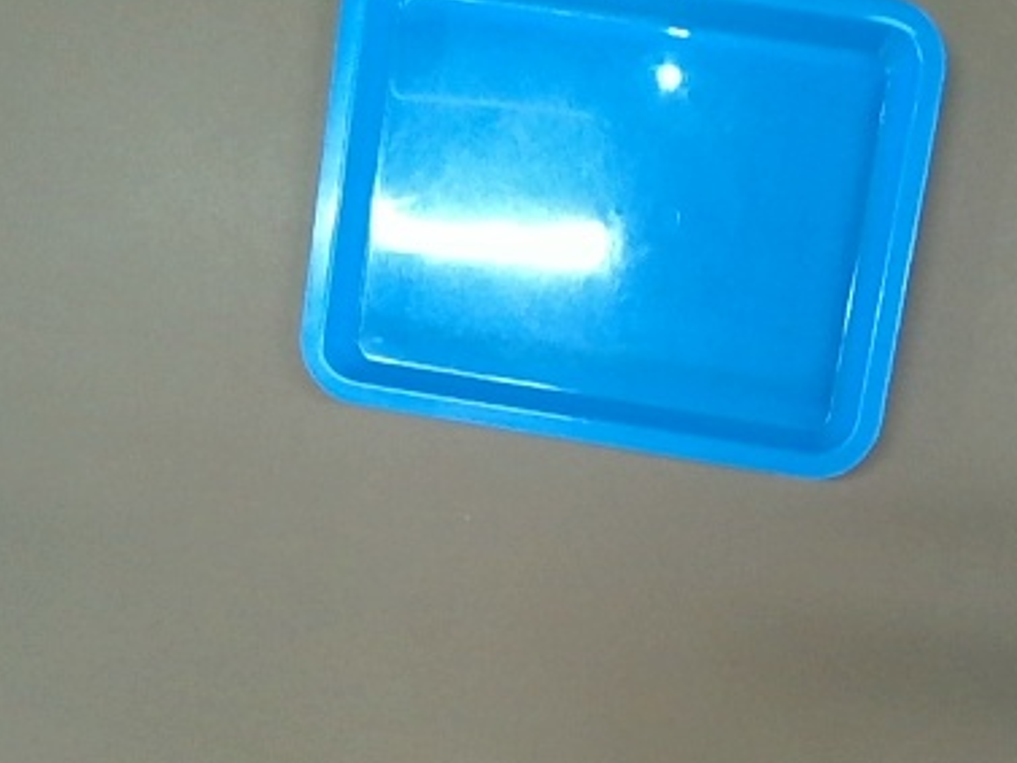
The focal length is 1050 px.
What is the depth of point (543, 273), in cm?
61.3
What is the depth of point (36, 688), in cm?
65.9
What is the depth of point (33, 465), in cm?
64.3
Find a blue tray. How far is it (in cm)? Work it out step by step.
Location: (616, 208)
Opposite edges: (325, 159), (912, 246)
Size in the image = sqrt((912 - 325)^2 + (246 - 159)^2) = 593 px
Physical size: about 33.2 cm
Distance = focal length * physical size / size in the image = 1050 * 33.2 / 593 = 58.8 cm
